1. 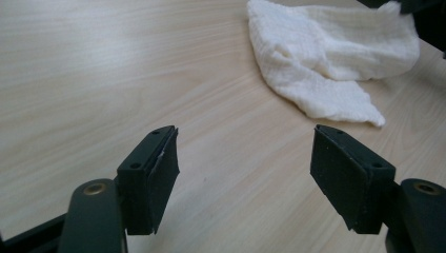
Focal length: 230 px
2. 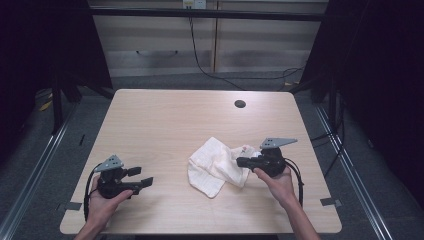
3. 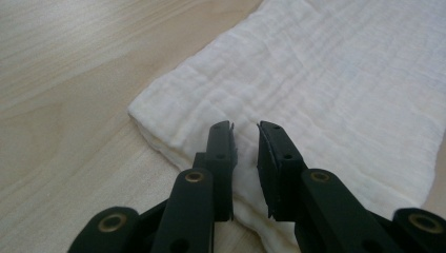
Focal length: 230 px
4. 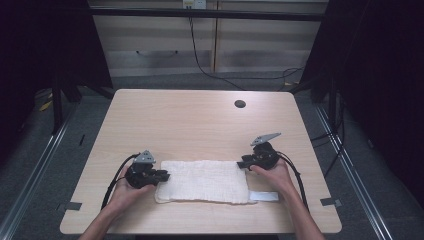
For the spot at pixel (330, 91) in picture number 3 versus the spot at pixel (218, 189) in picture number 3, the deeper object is the spot at pixel (330, 91) in picture number 3.
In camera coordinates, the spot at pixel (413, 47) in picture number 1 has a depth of 0.26 m.
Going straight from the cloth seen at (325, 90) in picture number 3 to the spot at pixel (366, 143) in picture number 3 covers 0.04 m.
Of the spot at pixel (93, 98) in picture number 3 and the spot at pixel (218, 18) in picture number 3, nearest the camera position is the spot at pixel (93, 98) in picture number 3.
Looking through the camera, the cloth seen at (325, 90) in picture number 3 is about 0.13 m away.
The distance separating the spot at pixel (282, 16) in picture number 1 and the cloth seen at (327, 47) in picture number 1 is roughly 0.07 m.
